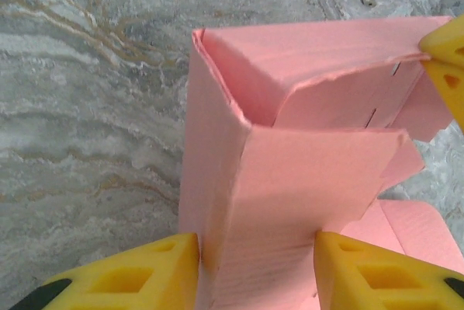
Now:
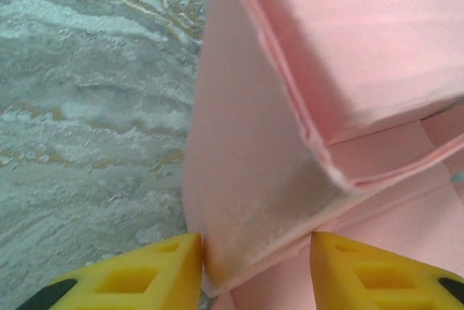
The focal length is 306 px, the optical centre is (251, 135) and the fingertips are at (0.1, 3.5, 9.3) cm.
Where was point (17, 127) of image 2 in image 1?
out of view
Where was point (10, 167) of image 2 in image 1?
out of view
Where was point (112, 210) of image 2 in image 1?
[53, 240]
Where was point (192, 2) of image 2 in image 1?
[121, 21]
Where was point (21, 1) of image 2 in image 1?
out of view
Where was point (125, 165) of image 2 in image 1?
[63, 195]
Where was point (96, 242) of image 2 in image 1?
[39, 274]
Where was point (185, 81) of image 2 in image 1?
[120, 105]
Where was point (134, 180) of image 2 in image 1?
[74, 208]
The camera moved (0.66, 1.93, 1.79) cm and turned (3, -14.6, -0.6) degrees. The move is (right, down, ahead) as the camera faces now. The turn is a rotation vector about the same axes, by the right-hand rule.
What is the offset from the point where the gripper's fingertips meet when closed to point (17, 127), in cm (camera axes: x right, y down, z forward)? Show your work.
Match in image 1: out of view, so can't triangulate
Depth ≈ 11.9 cm
Right of the camera = (x − centre x) × depth ÷ focal length = (17 − 251) × 11.9 ÷ 306 = -9.1 cm
Down from the camera = (y − centre y) × depth ÷ focal length = (127 − 135) × 11.9 ÷ 306 = -0.3 cm
From the fingertips = (right, down, depth) − fingertips = (-9.1, -0.3, 11.9) − (0.1, 3.5, 9.3) = (-9.2, -3.8, 2.6) cm
Between the fingers? no
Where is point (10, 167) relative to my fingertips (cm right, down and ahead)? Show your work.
Match in image 1: out of view, so can't triangulate
Depth ≈ 11.3 cm
Right of the camera = (x − centre x) × depth ÷ focal length = (10 − 251) × 11.3 ÷ 306 = -8.9 cm
Down from the camera = (y − centre y) × depth ÷ focal length = (167 − 135) × 11.3 ÷ 306 = 1.2 cm
From the fingertips = (right, down, depth) − fingertips = (-8.9, 1.2, 11.3) − (0.1, 3.5, 9.3) = (-9.0, -2.3, 2.0) cm
Between the fingers? no
